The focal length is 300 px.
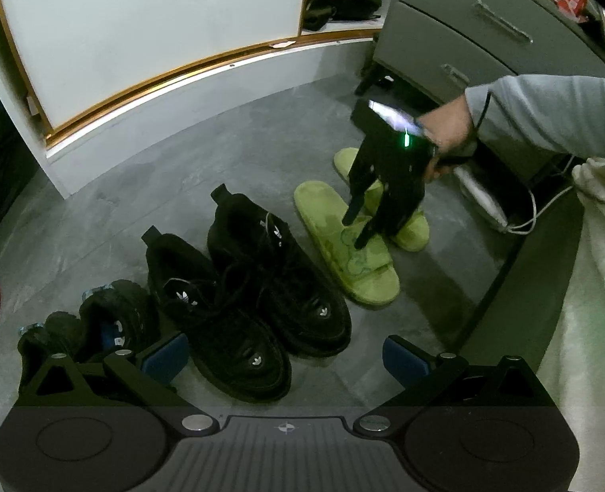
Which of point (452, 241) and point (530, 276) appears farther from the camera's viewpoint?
point (452, 241)

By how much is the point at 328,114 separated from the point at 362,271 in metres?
0.411

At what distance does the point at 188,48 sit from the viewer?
1.448 feet

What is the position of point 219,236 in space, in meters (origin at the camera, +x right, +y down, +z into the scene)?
(-0.102, -0.013, 0.358)

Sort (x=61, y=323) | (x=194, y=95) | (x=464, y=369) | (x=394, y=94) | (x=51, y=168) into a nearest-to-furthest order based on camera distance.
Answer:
1. (x=464, y=369)
2. (x=61, y=323)
3. (x=51, y=168)
4. (x=194, y=95)
5. (x=394, y=94)

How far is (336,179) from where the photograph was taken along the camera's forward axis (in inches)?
21.55

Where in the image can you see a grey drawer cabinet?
(477,38)

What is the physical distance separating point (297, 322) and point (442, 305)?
0.264 m

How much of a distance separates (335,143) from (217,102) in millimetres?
264

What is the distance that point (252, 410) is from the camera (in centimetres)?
34.1

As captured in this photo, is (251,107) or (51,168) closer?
(51,168)

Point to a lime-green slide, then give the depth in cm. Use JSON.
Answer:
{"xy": [369, 289], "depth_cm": 41.7}

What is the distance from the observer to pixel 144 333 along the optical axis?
0.316 meters

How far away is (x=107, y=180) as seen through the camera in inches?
18.73

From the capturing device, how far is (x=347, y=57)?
69.2 cm

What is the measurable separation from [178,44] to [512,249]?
2.571 feet

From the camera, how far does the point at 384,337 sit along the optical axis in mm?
412

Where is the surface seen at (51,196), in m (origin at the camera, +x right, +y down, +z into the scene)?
(-0.512, -0.115, 0.442)

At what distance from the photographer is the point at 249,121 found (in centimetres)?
59.1
